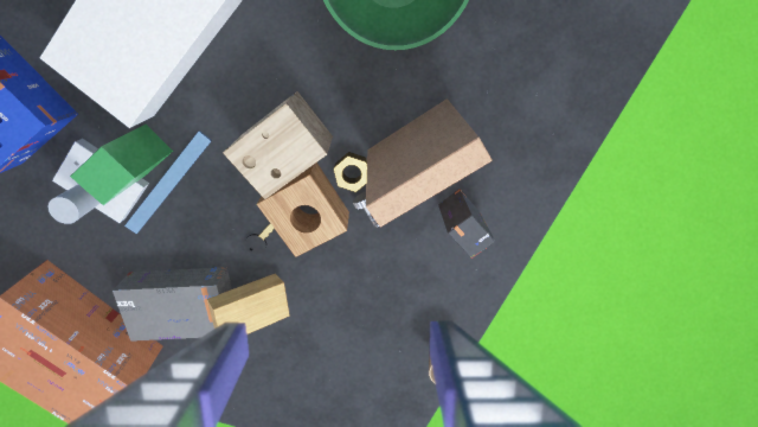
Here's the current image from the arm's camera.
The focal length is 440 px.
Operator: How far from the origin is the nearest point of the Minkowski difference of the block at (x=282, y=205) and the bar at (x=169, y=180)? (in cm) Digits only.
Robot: 6.9
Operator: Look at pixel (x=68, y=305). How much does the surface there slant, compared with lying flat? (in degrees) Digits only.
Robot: 90
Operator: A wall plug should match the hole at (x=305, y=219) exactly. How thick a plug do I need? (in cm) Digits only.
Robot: 3.0
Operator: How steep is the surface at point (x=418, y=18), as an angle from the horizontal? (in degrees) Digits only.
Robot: 46
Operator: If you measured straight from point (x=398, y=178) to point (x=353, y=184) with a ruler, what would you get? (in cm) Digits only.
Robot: 12.5
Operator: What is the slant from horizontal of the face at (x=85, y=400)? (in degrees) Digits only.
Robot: 0
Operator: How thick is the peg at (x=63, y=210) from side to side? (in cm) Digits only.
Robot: 2.6
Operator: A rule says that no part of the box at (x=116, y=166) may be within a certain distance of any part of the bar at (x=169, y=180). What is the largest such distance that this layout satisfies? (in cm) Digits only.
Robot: 0.8
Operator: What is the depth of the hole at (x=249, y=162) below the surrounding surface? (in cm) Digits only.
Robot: 0.6
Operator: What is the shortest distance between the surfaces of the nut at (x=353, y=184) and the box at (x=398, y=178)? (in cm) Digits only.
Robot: 0.6
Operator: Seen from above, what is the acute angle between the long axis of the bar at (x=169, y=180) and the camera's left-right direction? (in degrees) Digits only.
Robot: 47
